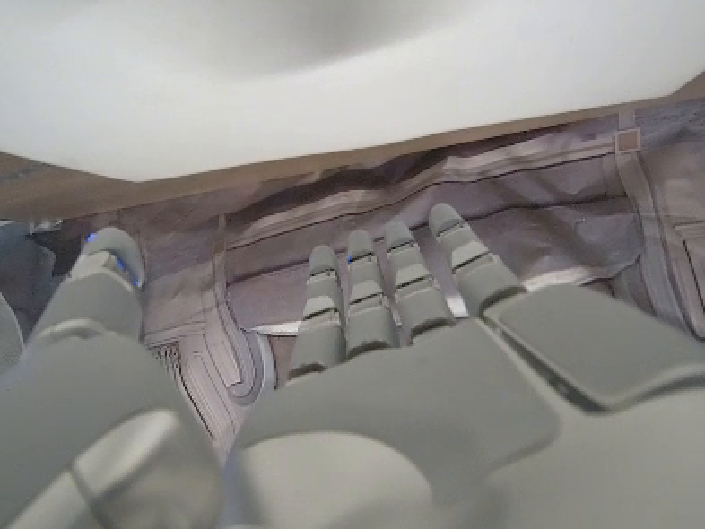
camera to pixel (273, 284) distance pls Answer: Maybe 59.7cm.
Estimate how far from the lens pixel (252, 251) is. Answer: Close to 61.0cm.
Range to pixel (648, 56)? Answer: It's roughly 29.7cm from the lens.
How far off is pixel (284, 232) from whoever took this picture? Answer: It's roughly 59.7cm from the lens.
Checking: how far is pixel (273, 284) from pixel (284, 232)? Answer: I'd say 7.3cm.
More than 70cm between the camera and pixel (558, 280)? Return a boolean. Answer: False
